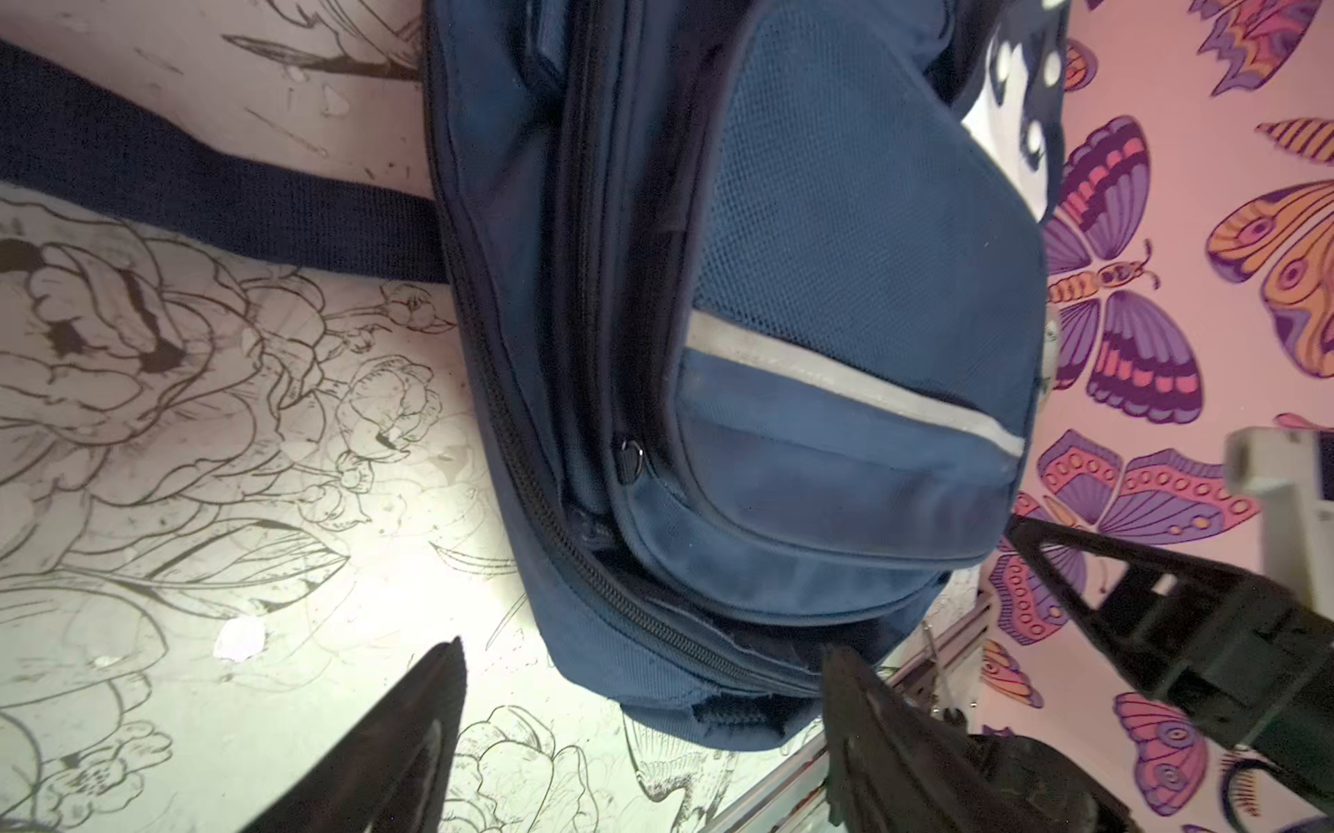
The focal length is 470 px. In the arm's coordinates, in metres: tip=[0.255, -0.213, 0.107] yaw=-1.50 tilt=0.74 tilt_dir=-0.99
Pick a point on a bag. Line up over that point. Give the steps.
Bag: at (743, 192)
Going straight down, the gripper lands at: (467, 529)
Offset right in the picture ~ 0.049 m
Offset up in the picture ~ 0.100 m
Picture right, in the arm's axes = (cos(yaw), sin(yaw)) = (cos(-1.50), sin(-1.50)) = (0.071, -0.997)
Picture up, in the arm's axes = (-sin(yaw), cos(yaw)) = (0.997, 0.071)
Move = offset right * picture right + offset up * picture up = 0.049 * (0.071, -0.997) + 0.100 * (0.997, 0.071) = (0.103, -0.042) m
New position = tip + move = (0.255, -0.213) + (0.103, -0.042) = (0.358, -0.255) m
Distance to move = sqrt(0.103**2 + (-0.042)**2) = 0.111 m
Lined up to begin with (within 0.02 m)? 0.111 >= 0.02, so no
